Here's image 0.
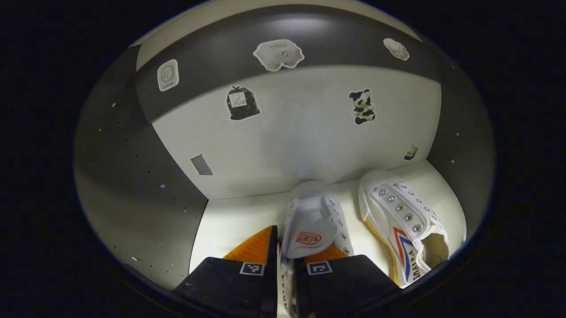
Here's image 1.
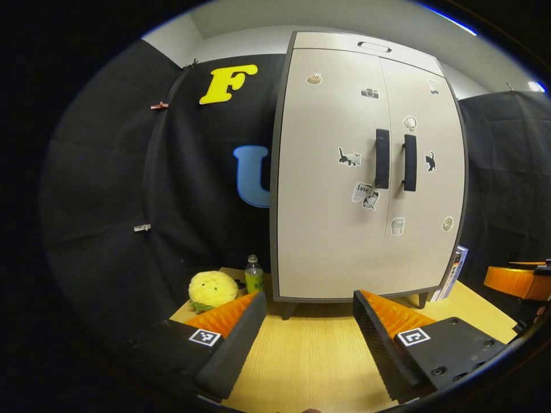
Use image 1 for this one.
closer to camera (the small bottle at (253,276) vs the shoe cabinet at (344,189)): The shoe cabinet.
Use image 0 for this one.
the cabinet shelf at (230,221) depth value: 21.7 centimeters.
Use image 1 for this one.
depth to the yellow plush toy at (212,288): 49.7 centimeters.
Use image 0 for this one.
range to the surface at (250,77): 12.2 centimeters.
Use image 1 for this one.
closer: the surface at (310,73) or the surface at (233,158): The surface at (310,73).
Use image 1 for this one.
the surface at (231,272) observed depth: 80.1 centimeters.
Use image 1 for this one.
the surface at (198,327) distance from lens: 8.2 centimeters.
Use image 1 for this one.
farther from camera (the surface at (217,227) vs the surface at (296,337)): The surface at (217,227).
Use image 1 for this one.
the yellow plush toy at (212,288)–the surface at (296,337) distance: 29.8 centimeters.
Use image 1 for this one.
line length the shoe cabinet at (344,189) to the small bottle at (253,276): 41.9 centimeters.
